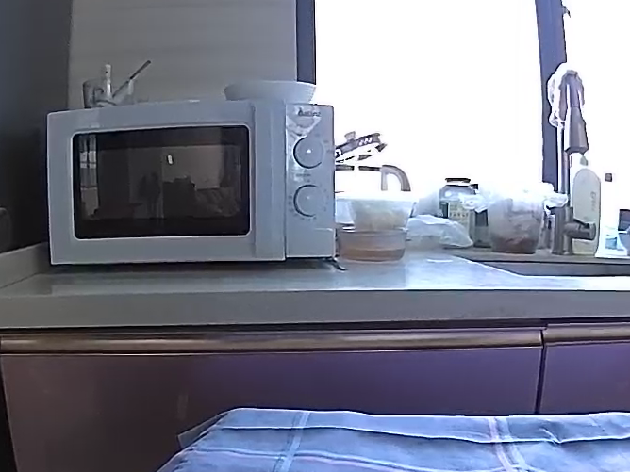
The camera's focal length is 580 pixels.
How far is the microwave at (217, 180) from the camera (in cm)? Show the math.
Physical size ≈ 44.8 cm
Edge pixels: (47, 183), (333, 178)
Size in the image = √((333 − 47)² + (183 − 178)²) = 286 px
Depth = focal length × physical size ÷ size in the image = 580 × 44.8 ÷ 286 = 90.9 cm
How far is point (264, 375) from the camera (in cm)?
71.0
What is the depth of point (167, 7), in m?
1.13
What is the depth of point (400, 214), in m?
1.00
